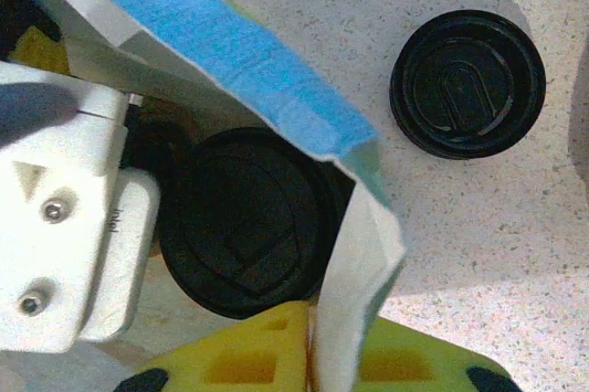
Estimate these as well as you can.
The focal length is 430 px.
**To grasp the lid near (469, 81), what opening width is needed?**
91mm.

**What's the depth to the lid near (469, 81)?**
275mm.

